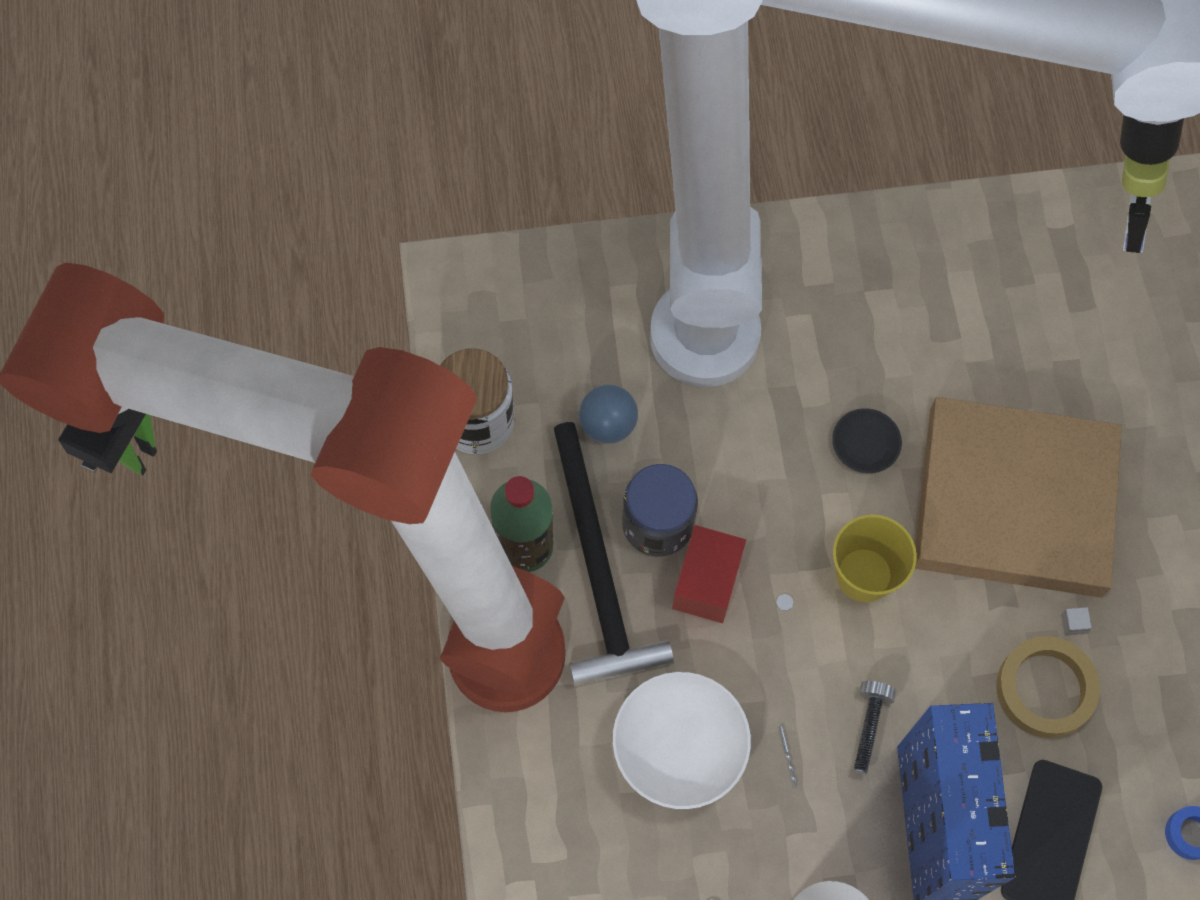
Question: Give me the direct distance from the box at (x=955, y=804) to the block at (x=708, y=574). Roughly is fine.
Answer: 0.4 m

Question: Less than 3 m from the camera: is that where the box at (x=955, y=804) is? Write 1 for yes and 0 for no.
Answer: 1

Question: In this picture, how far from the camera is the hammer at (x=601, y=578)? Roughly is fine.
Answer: 2.0 m

